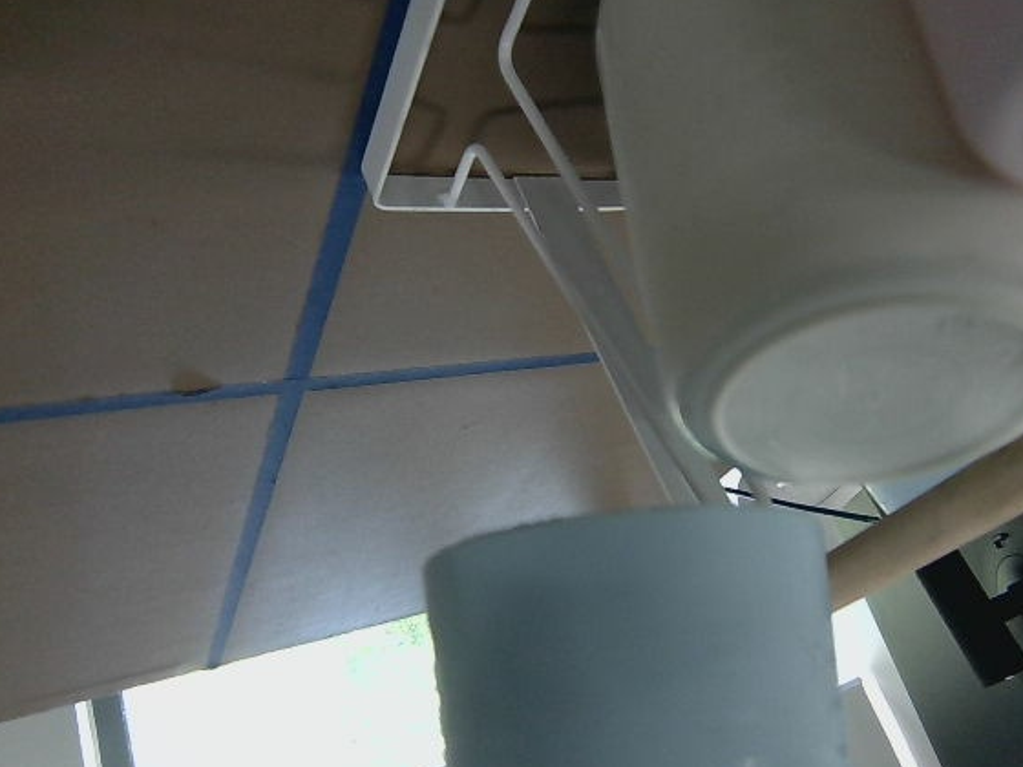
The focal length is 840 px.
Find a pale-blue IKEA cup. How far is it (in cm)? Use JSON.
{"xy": [632, 687], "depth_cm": 9.8}
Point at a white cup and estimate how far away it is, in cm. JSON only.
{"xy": [852, 285], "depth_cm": 9.7}
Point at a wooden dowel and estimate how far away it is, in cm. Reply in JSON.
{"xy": [1016, 470], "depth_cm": 16.0}
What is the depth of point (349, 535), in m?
0.528
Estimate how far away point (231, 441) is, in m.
0.375
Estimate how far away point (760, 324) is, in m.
0.104
